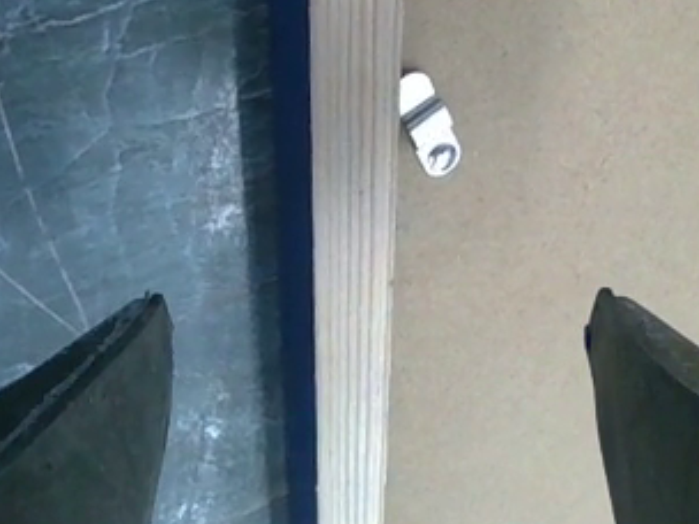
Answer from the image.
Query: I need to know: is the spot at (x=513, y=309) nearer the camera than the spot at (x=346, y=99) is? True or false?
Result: False
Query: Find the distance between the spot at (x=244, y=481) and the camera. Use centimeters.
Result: 21.8cm
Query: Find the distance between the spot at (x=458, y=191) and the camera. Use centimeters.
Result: 18.3cm
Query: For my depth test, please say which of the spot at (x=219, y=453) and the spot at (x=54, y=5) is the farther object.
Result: The spot at (x=219, y=453)
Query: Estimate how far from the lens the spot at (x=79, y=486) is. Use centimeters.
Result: 10.5cm
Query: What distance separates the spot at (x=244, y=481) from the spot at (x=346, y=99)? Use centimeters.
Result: 10.1cm
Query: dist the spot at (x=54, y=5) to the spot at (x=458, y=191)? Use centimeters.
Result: 7.8cm
